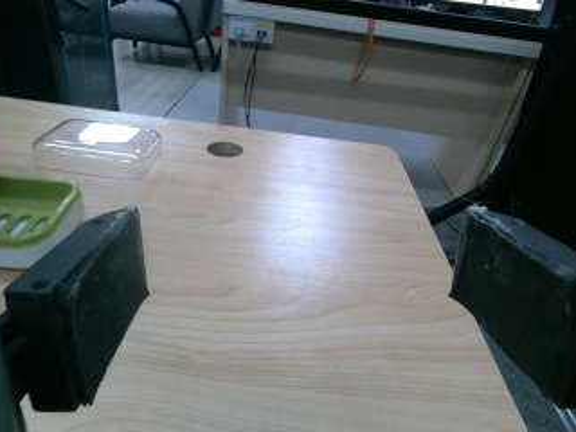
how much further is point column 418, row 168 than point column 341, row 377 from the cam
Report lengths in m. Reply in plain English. by 1.9 m
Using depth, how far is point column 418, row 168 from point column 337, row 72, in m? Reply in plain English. It's about 0.9 m.
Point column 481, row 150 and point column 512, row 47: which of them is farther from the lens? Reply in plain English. Point column 481, row 150 is farther.
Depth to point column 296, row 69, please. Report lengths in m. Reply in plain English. It's roughly 1.5 m from the lens.
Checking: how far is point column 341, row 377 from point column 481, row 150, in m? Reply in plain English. Around 1.7 m, point to point.
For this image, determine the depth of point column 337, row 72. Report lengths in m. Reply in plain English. I'd say 1.5 m.
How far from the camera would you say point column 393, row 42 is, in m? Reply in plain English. It's 1.4 m away.
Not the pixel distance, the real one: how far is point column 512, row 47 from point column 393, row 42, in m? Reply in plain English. Around 0.4 m, point to point.
